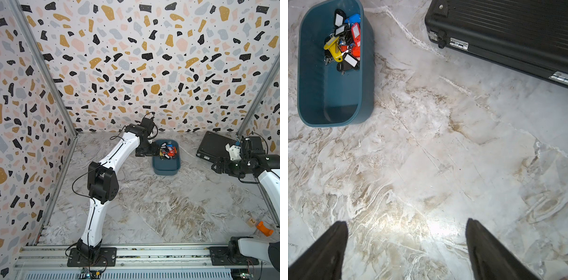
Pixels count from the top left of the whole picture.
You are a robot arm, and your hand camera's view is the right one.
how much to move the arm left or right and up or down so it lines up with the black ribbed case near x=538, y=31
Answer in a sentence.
In its own frame, the gripper should go toward the black ribbed case near x=538, y=31 by 174 millimeters to the right and 115 millimeters up.
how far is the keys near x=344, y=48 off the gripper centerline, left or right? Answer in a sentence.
Lining my fingers up with the keys near x=344, y=48 takes a sideways move of 151 millimeters to the left.
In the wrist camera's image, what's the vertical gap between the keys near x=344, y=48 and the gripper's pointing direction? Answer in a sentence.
In the tool frame, the up-or-down offset from the tool line to the keys near x=344, y=48 is 101 millimeters up.
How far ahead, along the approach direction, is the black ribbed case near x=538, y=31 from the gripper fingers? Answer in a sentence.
Measured along the approach axis, the fingertips are short of the black ribbed case near x=538, y=31 by 188 millimeters.
